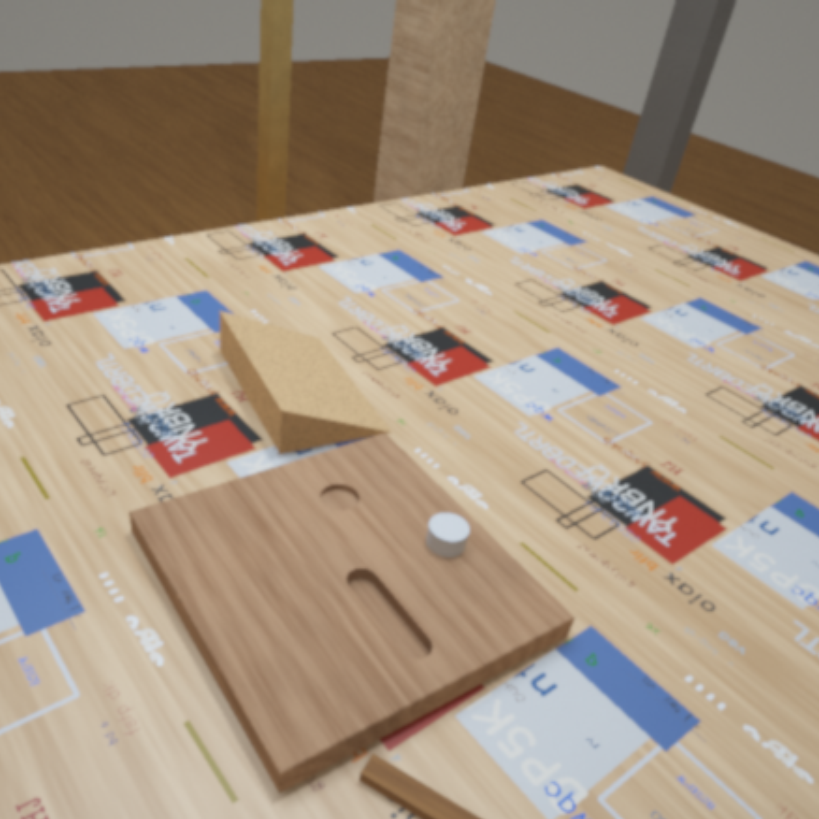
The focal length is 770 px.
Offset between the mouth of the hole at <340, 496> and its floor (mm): 4
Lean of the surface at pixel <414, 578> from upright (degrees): 90
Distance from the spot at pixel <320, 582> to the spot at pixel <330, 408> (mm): 119
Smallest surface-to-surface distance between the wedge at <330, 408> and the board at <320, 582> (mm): 13
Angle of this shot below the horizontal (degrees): 34
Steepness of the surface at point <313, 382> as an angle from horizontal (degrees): 23
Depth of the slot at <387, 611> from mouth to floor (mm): 7
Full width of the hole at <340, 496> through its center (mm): 18
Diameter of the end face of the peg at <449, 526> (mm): 17
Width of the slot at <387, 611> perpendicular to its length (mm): 13
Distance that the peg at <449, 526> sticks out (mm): 9
